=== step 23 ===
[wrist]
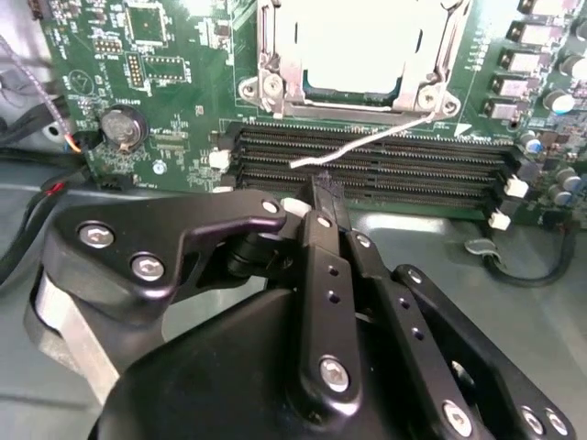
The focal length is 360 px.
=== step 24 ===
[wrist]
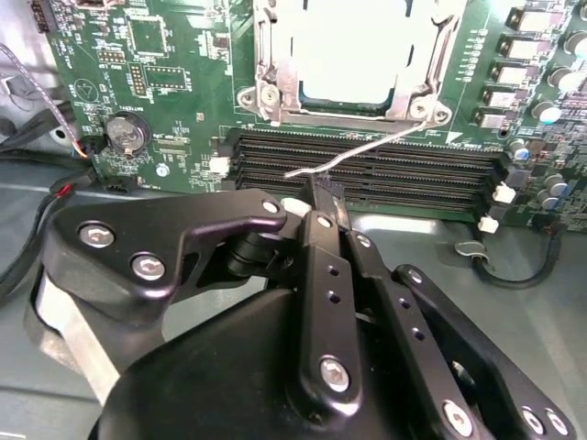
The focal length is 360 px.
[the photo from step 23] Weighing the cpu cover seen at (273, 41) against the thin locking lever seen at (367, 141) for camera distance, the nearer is the cpu cover.
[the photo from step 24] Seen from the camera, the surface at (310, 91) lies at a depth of 164 millimetres.
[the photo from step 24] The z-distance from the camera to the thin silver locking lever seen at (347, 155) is 190 millimetres.
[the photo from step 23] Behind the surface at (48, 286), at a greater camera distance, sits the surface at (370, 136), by 106 millimetres.
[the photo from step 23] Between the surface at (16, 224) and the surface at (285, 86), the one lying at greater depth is the surface at (16, 224).
